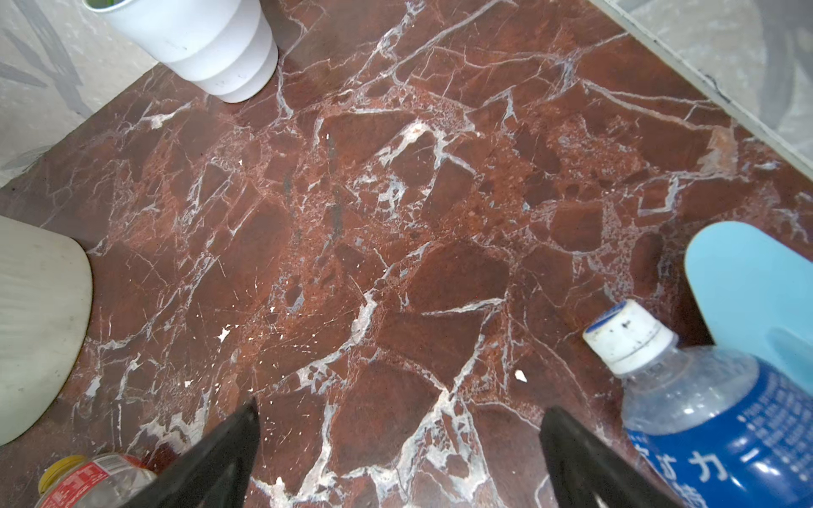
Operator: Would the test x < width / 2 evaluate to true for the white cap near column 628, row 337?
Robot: No.
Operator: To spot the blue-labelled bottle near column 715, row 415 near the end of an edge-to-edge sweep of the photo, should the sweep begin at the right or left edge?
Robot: Left.
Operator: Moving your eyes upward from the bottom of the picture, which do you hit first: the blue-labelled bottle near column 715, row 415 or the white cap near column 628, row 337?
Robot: The blue-labelled bottle.
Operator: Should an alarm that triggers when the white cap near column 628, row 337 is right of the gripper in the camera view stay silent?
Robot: No.
